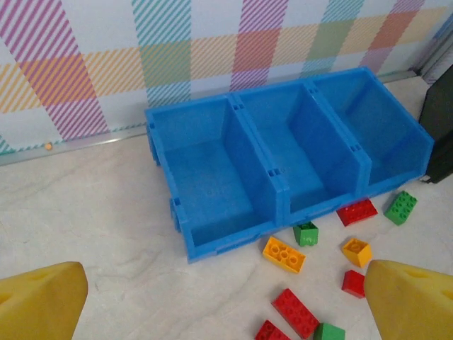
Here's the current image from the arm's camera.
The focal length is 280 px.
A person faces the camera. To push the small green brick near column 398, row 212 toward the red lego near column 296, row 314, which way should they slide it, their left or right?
right
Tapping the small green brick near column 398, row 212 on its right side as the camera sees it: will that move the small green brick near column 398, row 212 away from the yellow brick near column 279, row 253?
no
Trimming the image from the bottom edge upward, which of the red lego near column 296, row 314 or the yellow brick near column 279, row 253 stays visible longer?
the yellow brick
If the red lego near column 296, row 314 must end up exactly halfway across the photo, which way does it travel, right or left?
left
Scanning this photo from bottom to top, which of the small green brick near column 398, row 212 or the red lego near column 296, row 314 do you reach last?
the small green brick
